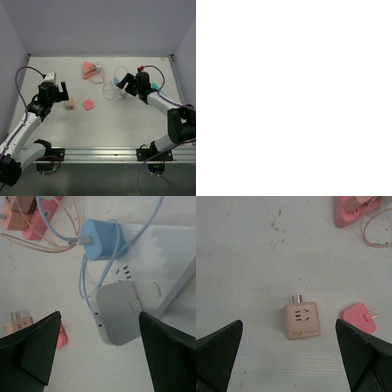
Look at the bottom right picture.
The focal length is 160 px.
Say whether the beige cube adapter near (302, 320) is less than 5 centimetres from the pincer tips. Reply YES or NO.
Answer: NO
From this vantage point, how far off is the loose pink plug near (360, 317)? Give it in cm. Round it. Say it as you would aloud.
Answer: Thirty-one centimetres
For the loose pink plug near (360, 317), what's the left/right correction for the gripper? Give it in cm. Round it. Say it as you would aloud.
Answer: Right by thirteen centimetres
